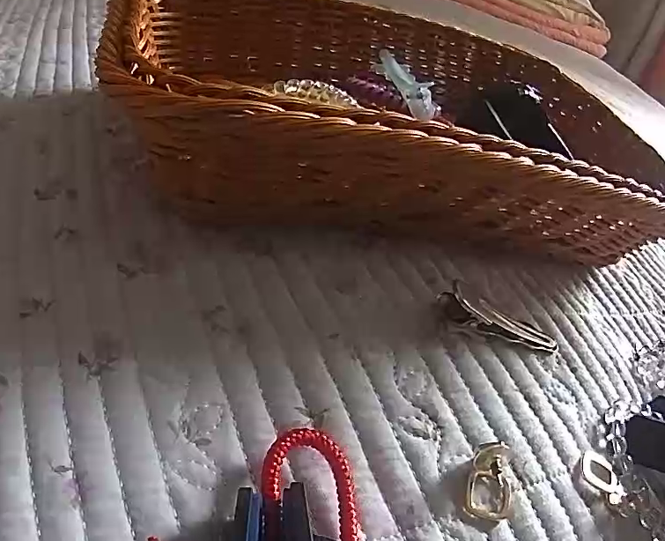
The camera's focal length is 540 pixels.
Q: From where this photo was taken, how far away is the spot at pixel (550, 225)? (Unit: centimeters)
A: 22.3
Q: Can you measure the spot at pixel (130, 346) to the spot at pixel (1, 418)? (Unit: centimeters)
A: 4.2
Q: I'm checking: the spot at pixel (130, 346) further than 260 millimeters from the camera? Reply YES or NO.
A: NO
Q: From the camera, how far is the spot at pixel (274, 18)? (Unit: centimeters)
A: 28.5
